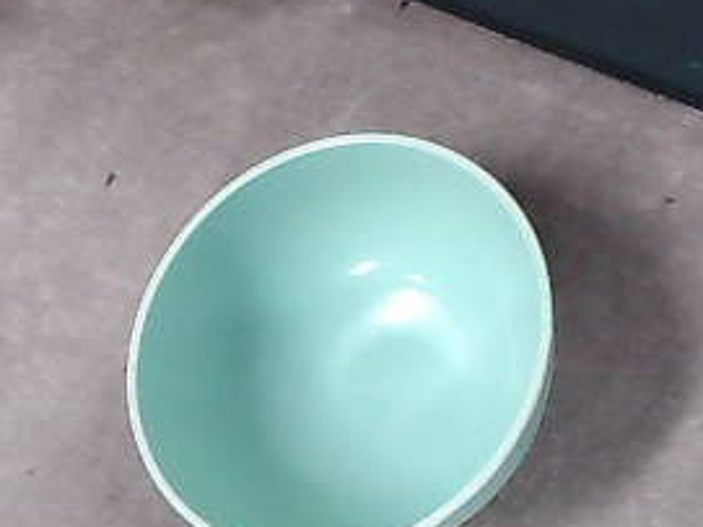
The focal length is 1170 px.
Operator: Measure the spot at pixel (315, 414) to the spot at pixel (198, 136), straight line. In inches, please. Roughly is fine.
Robot: about 5 inches
Operator: does the spot at pixel (514, 112) sit further than 32 inches away from the lens
Return a boolean.
Robot: false
Operator: how far away is the spot at pixel (416, 115) from the camera in this shot
In inches, please. Roughly is fine.
Robot: about 16 inches
Operator: Order the spot at pixel (198, 136) and the spot at pixel (315, 414) by distance to the camera: which is closest?
Robot: the spot at pixel (315, 414)
Operator: Straight-line distance, the spot at pixel (405, 97) to the spot at pixel (333, 310) (inches)? Roughly is fine.
Robot: about 3 inches
